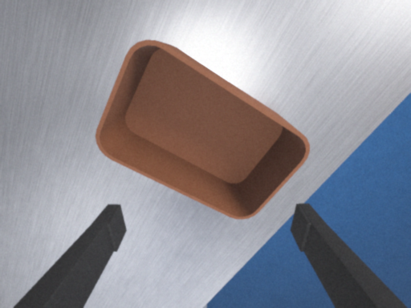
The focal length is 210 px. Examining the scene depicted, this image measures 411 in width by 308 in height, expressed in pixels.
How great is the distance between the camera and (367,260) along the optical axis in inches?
60.18

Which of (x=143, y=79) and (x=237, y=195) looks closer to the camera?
(x=143, y=79)

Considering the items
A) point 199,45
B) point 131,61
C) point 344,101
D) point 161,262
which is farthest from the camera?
point 161,262

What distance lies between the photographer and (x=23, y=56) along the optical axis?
0.241m

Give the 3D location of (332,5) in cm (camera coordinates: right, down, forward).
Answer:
(13.4, -15.6, 21.8)

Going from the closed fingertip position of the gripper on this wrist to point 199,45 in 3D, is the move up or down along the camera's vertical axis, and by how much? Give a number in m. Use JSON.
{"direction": "up", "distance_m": 0.163}

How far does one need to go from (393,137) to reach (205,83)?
1.324 m

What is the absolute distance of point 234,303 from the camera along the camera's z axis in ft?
5.797

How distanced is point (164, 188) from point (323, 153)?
0.787 feet

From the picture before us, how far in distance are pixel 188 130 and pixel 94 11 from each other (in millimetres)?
164

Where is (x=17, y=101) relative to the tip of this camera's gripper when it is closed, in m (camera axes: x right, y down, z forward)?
(-0.241, -0.106, 0.135)

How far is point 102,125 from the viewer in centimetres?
19.8

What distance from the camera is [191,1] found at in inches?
8.56

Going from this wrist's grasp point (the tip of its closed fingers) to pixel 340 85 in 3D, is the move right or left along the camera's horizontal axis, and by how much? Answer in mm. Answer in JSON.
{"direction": "right", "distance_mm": 164}

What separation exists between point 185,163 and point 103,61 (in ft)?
0.519

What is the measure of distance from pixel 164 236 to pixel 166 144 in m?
0.181

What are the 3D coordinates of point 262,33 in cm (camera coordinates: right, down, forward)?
(6.3, -13.4, 22.9)

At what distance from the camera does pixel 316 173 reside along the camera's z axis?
30.7cm

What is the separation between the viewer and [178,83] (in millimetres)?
250

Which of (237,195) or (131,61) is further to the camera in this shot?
(237,195)

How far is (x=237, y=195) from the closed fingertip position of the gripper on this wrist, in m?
0.163

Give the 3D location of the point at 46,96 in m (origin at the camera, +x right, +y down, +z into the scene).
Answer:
(-0.199, -0.073, 0.260)

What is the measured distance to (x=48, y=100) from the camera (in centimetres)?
26.2

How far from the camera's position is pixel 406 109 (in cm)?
104.4

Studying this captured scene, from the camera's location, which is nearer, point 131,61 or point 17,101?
point 131,61

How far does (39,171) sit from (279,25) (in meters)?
0.377

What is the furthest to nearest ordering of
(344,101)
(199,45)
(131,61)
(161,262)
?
(161,262), (344,101), (199,45), (131,61)
